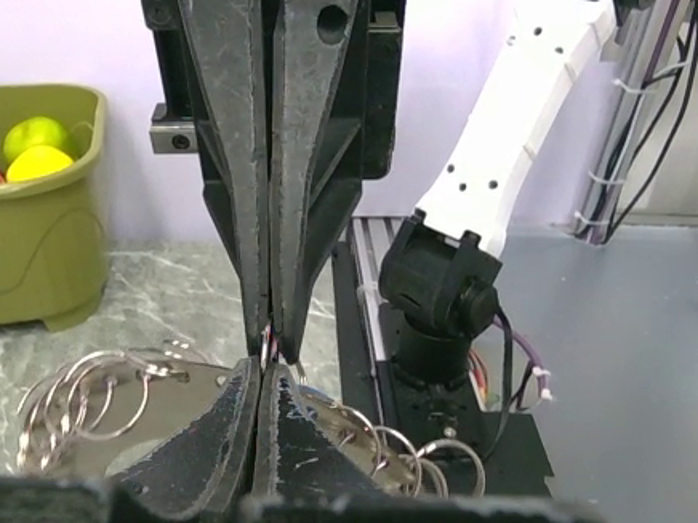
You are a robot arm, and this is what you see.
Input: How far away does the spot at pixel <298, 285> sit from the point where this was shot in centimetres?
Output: 14.8 cm
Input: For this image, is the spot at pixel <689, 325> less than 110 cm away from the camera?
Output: yes
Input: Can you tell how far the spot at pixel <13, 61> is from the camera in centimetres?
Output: 67.6 cm
